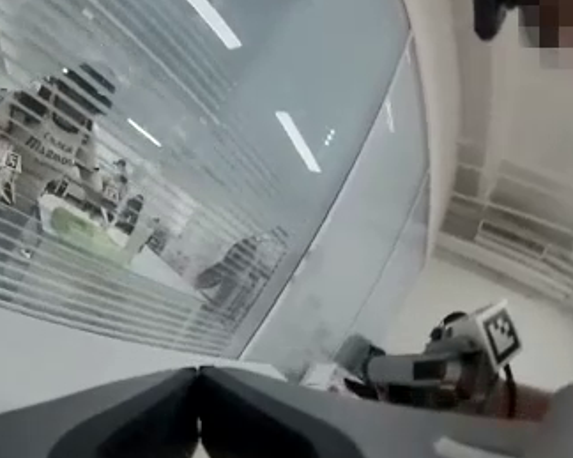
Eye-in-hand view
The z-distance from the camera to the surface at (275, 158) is 69.9 cm.
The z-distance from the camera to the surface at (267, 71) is 59.6 cm.
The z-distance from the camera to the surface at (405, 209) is 172.5 cm.
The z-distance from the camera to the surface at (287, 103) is 67.8 cm.
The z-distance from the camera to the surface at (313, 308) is 109.1 cm.
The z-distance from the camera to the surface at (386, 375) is 27.2 cm.
